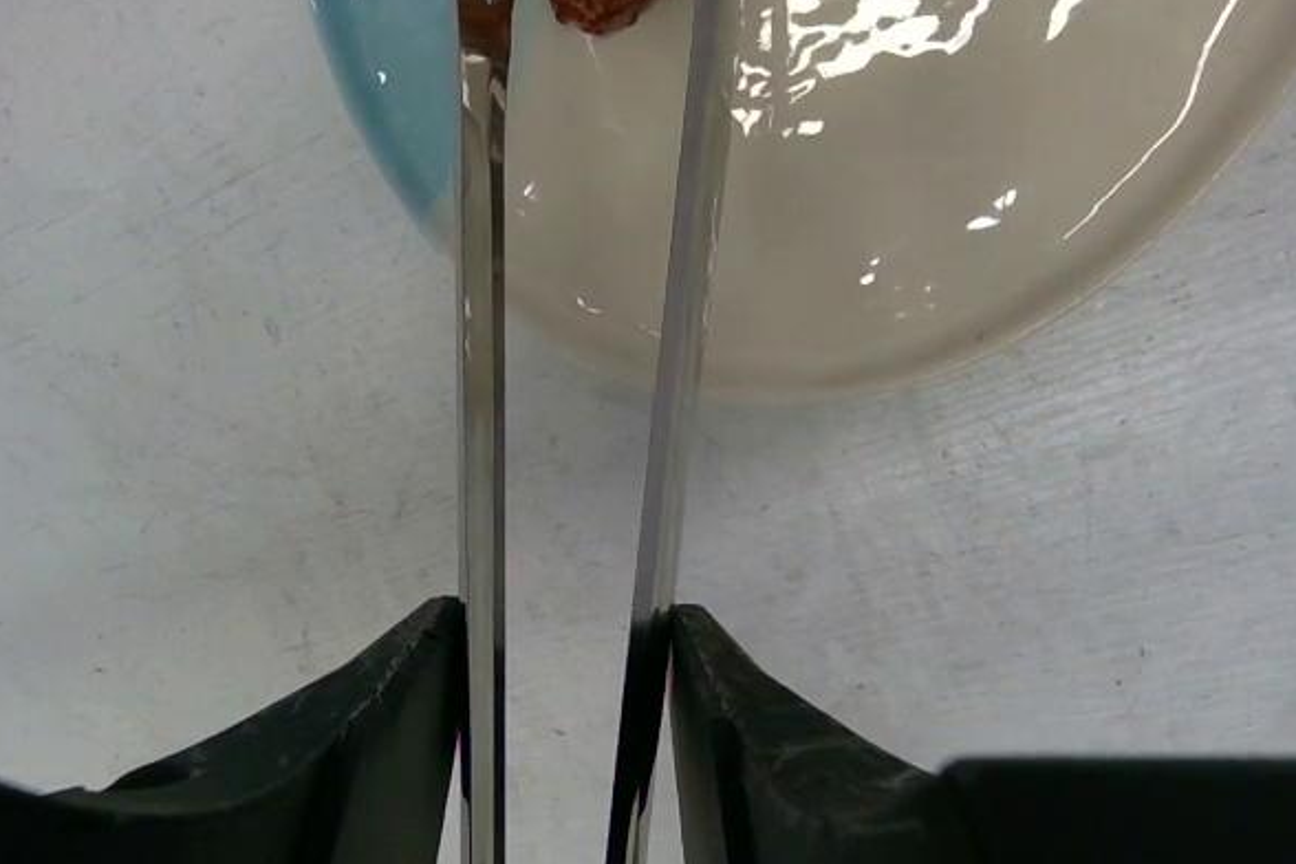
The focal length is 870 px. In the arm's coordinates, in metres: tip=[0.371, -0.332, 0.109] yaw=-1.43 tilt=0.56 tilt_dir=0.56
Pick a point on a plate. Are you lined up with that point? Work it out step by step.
Plate: at (957, 153)
Spot straight below the gripper: (662, 464)
Offset right in the image ≈ 0.063 m
Offset up in the image ≈ 0.076 m
Image right, in the arm's axes = (cos(yaw), sin(yaw)) = (cos(-1.43), sin(-1.43)) = (0.140, -0.990)
Image up, in the arm's axes = (-sin(yaw), cos(yaw)) = (0.990, 0.140)
Move = offset right * image right + offset up * image up = 0.063 * (0.140, -0.990) + 0.076 * (0.990, 0.140) = (0.084, -0.052) m
Target = tip + move = (0.371, -0.332) + (0.084, -0.052) = (0.455, -0.384) m
Distance to move = sqrt(0.084^2 + (-0.052)^2) = 0.099 m
Lined up (within 0.02 m)? 0.099 >= 0.02, so no
